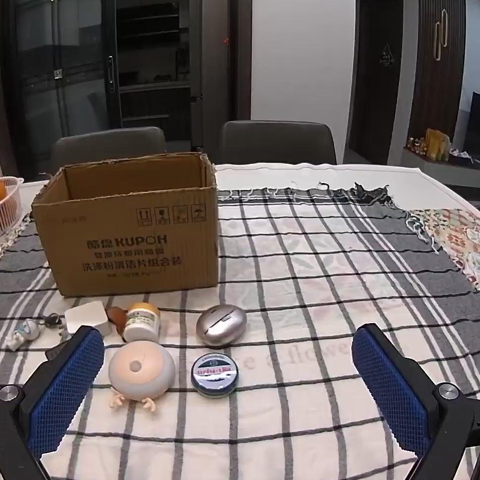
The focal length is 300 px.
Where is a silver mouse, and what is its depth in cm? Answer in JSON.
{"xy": [221, 326], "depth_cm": 32.7}
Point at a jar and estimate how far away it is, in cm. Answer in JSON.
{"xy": [142, 322], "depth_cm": 31.6}
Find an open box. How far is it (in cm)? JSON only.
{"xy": [129, 231], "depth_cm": 34.7}
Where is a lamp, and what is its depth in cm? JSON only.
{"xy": [142, 369], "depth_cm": 27.2}
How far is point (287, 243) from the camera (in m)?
0.51
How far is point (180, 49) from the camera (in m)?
3.15
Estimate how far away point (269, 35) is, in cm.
130.0
